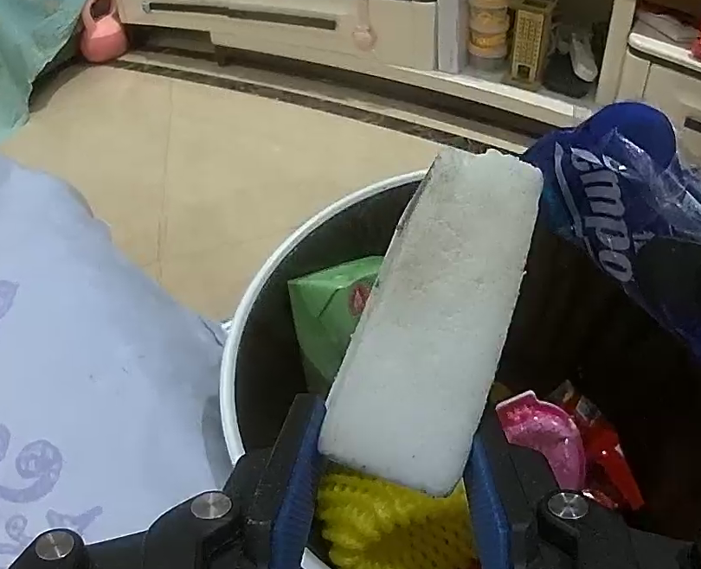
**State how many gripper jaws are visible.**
Two jaws

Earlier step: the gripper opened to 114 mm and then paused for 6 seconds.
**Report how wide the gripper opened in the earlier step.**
The gripper opened to 114 mm.

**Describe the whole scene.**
A gripper with blue-lined jaws holds an object over an open round bin with a pale rim and assorted rubbish inside. Light floor tiles and a cream cabinet with shelves are behind it. A pale blue fabric or bag with purple markings is on the left, and a dark blue plastic bag with white lettering is on the right.

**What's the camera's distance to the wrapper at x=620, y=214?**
about 0.128 metres

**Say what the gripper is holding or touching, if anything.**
The gripper is holding a worn white block between its two jaws.

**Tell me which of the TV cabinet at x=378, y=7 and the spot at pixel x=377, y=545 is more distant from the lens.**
the TV cabinet at x=378, y=7

